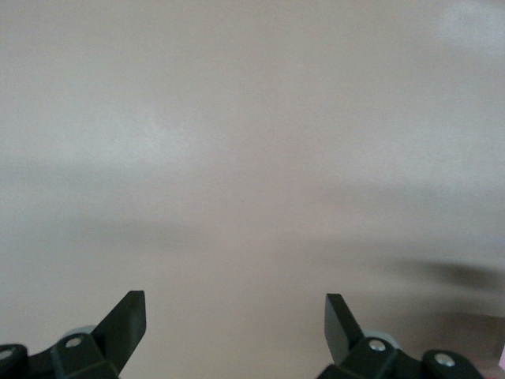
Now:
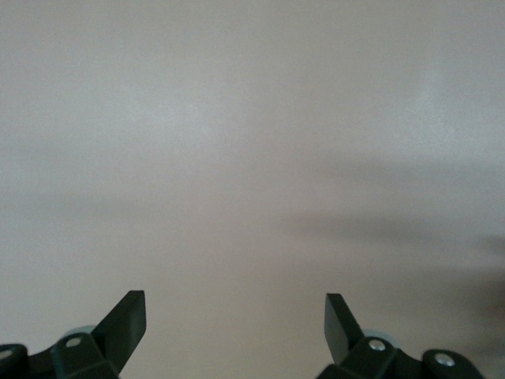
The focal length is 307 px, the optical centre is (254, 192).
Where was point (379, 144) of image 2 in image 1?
[258, 161]
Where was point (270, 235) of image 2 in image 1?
[139, 265]
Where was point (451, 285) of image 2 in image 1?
hidden
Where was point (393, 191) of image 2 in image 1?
[277, 215]
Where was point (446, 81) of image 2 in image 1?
[329, 89]
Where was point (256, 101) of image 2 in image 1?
[119, 111]
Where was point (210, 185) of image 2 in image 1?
[71, 206]
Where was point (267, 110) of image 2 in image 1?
[132, 121]
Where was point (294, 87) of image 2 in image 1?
[160, 95]
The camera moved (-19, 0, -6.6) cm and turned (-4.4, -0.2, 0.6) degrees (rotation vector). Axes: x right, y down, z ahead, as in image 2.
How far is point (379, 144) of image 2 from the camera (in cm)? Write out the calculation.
Same point in image 1: (258, 161)
Lens distortion: small
Without the rotation = (258, 161) rotated by (4.4, 0.2, -0.6) degrees = (259, 137)
Parallax in x = 259 - 379 = -120 px
Pixels from centre = 259 - 254 = 5 px
Depth = (focal length · move right - pixels from centre · move ahead) / parallax = (307 · (-19) - 5 · (-6.6)) / (-120) = (-5833 - (-33)) / (-120) = -5800 / (-120) = 48.3 cm
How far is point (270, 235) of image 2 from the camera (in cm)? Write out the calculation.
Same point in image 1: (139, 265)
Lens distortion: small
Without the rotation = (139, 265) rotated by (4.4, 0.2, -0.6) degrees = (143, 242)
Parallax in x = 143 - 270 = -127 px
Pixels from centre = 143 - 254 = -111 px
Depth = (focal length · move right - pixels from centre · move ahead) / parallax = (307 · (-19) - (-111) · (-6.6)) / (-127) = (-5833 - 732.6) / (-127) = -6565.6 / (-127) = 51.7 cm
